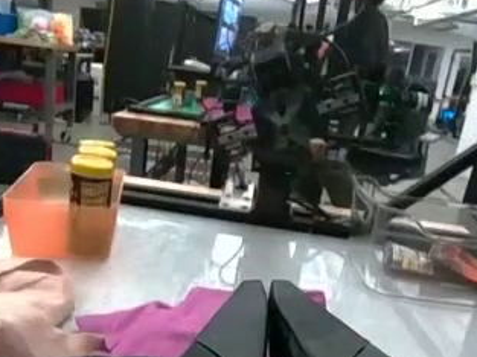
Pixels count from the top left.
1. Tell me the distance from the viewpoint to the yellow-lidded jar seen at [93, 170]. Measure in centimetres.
about 54.8 centimetres
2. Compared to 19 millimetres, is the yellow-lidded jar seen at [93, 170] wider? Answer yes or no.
yes
